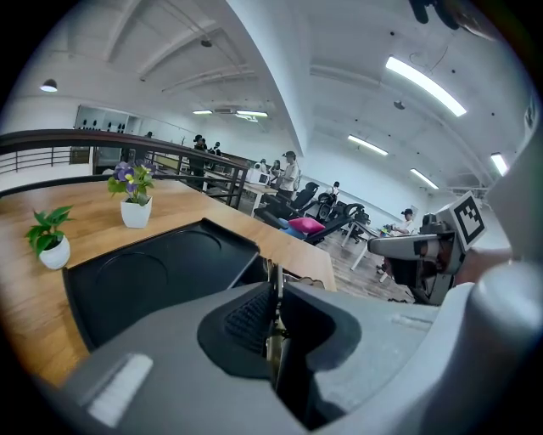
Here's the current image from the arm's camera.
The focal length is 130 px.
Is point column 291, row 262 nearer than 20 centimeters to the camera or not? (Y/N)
N
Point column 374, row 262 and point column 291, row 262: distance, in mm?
It's about 3513 millimeters.
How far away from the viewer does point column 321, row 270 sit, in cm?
Close to 37.5 centimeters.
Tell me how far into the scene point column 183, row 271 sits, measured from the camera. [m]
That's 0.130 meters.
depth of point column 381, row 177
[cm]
372.3 centimeters from the camera.
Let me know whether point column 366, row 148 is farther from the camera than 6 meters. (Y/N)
N
